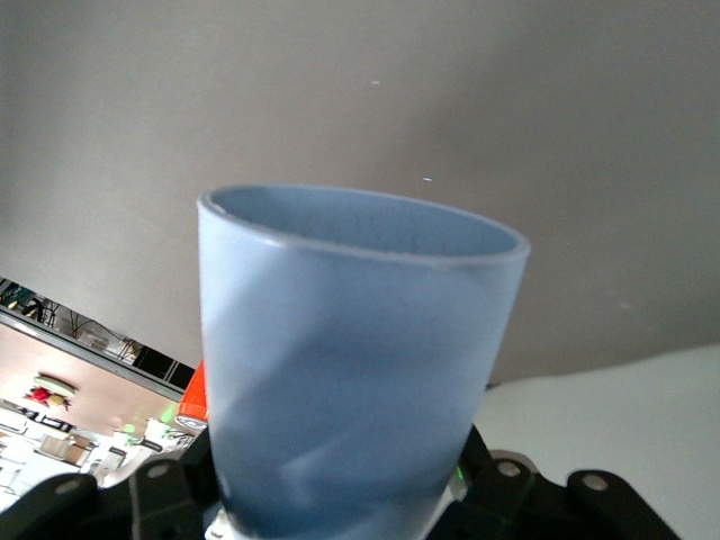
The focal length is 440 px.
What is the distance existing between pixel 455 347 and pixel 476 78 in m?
0.453

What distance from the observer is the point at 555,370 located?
0.896m

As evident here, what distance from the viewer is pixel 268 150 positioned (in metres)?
0.625

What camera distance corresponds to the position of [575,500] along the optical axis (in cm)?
10.0

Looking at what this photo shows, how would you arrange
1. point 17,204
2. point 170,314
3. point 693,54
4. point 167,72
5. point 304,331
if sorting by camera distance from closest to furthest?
point 304,331 → point 693,54 → point 167,72 → point 17,204 → point 170,314

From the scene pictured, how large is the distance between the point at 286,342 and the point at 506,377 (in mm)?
976

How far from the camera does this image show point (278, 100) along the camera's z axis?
555mm

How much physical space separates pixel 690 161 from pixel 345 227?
504 millimetres

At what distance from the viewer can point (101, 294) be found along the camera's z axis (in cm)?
110.5

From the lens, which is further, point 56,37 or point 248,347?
point 56,37

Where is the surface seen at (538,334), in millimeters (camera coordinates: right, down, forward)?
(327, 118, 810)

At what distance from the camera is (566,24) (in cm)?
40.4

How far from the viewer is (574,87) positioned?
1.468ft

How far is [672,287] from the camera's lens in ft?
2.067

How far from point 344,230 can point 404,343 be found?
0.074 metres

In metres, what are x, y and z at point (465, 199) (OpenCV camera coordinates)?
(0.141, -0.100, 0.603)

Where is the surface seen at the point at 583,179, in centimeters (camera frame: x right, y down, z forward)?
(26.9, -11.3, 52.9)

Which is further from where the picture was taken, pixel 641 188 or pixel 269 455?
pixel 641 188

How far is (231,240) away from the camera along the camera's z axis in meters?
0.078

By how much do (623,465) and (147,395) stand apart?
1.367 m

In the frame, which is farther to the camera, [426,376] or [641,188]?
[641,188]

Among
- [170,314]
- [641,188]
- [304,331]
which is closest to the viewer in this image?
[304,331]

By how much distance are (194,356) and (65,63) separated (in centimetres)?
85.0
